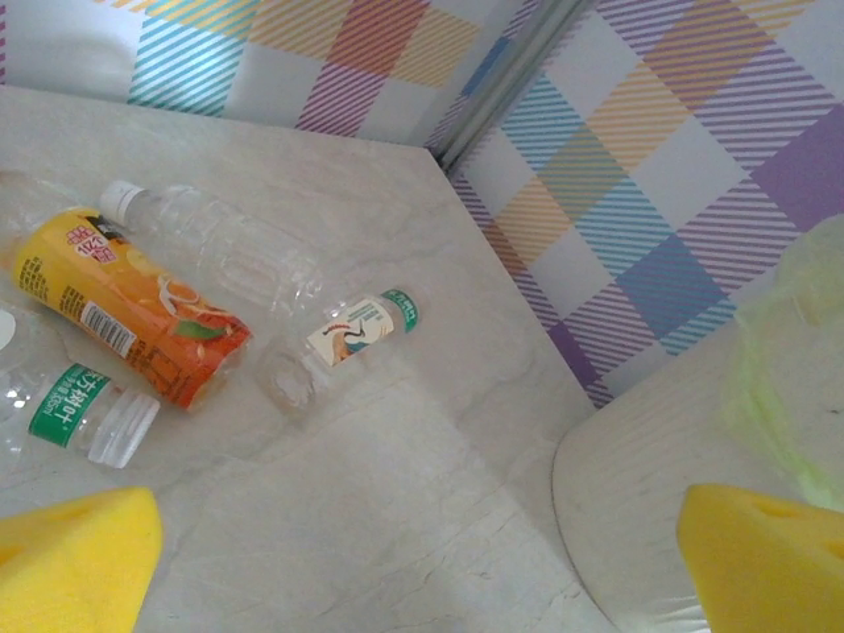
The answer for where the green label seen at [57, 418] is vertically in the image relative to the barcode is down.
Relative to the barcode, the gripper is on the right.
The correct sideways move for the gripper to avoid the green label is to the right.
